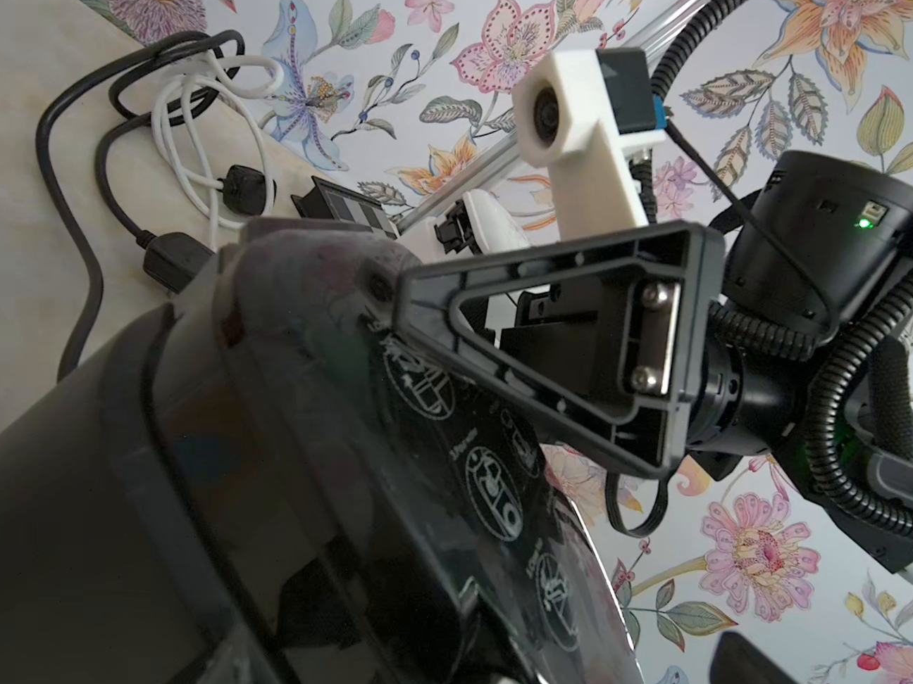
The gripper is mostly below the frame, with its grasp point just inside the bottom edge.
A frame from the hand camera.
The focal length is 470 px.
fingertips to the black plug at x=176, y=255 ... 34.6cm
